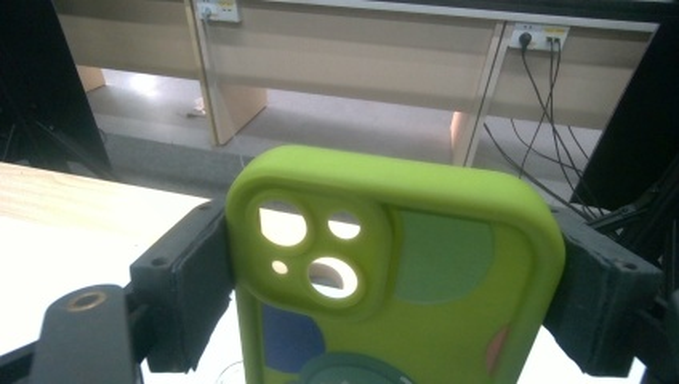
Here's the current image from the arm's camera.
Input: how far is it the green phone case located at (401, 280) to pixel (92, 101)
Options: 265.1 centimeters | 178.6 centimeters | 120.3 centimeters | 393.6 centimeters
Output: 265.1 centimeters
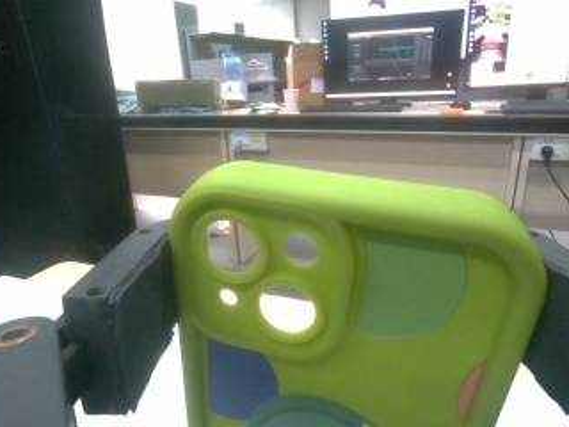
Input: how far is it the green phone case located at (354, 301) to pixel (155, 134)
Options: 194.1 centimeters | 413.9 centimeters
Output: 194.1 centimeters
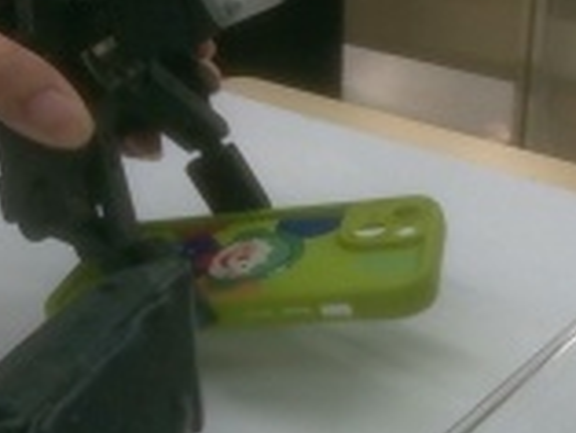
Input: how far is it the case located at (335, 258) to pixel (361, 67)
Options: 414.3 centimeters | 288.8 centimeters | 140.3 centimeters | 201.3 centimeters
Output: 288.8 centimeters
